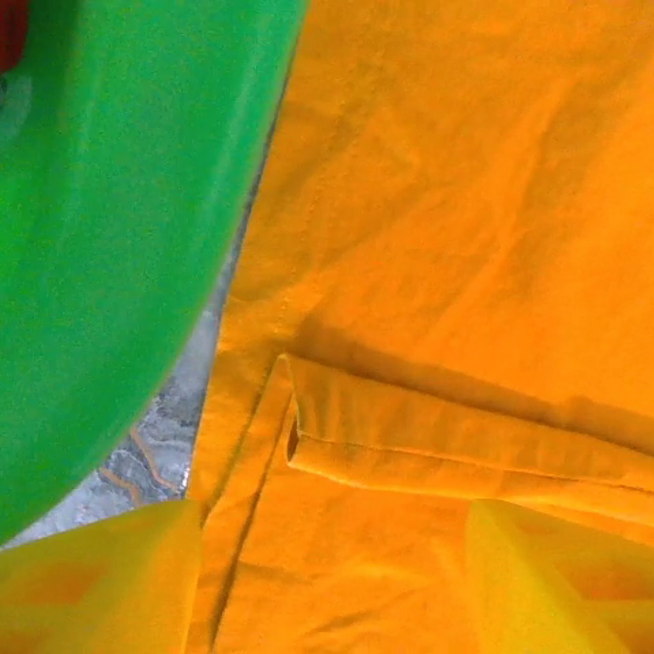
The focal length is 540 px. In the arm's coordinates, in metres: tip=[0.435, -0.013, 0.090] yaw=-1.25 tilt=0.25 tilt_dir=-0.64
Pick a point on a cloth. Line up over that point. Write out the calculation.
Cloth: pixel (491, 296)
Where the gripper would land: (285, 383)
Gap right in the image ≈ 0.064 m
Gap up in the image ≈ 0.021 m
Image right, in the arm's axes = (cos(yaw), sin(yaw)) = (cos(-1.25), sin(-1.25)) = (0.315, -0.949)
Image up, in the arm's axes = (-sin(yaw), cos(yaw)) = (0.949, 0.315)
Move = gap right × image right + gap up × image up = 0.064 × (0.315, -0.949) + 0.021 × (0.949, 0.315) = (0.040, -0.054) m
Goal = tip + move = (0.435, -0.013) + (0.040, -0.054) = (0.475, -0.067) m
Distance to move = √(0.040² + (-0.054)²) = 0.067 m
Lined up to begin with (within 0.02 m)? 0.067 ≥ 0.02, so no
